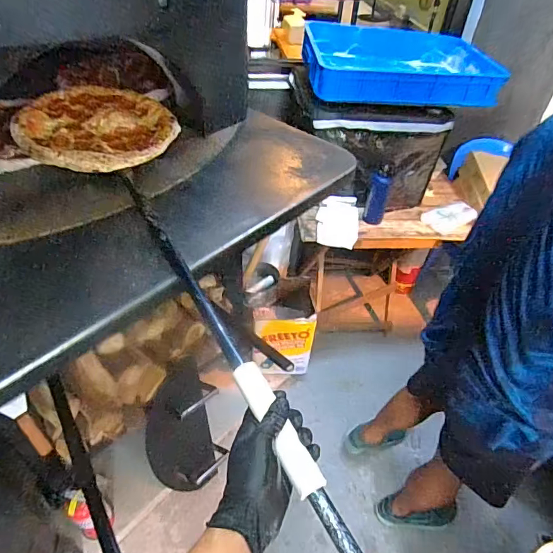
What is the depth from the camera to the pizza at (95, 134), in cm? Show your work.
Edge pixels: (9, 128), (181, 128)
Real size across the view ≈ 32.5 cm
Size in pixels = 181 − 9 = 172 px
Focal length ≈ 420 px
Depth = focal length × real size / size in pixels = 420 × 32.5 / 172 = 79.4 cm
